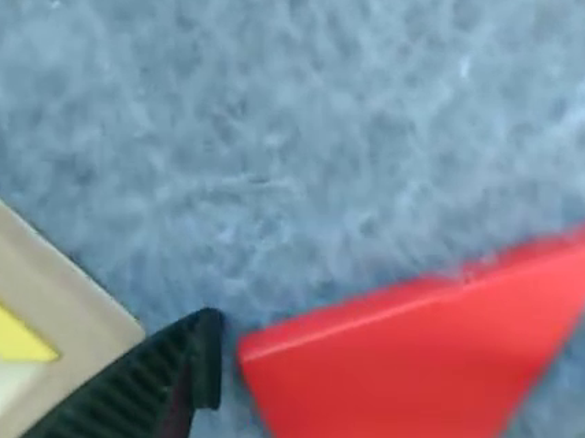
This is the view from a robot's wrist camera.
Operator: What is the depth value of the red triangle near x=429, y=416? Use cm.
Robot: 12.3 centimeters
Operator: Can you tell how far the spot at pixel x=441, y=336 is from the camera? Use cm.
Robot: 12.1 centimeters
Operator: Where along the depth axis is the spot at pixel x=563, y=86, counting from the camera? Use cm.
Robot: 10.8 centimeters
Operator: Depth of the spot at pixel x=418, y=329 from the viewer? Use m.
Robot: 0.121 meters
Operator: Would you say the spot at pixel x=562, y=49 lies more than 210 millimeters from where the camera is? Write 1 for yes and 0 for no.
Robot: 0
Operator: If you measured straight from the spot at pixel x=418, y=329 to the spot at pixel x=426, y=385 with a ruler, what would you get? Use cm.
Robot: 1.1 centimeters
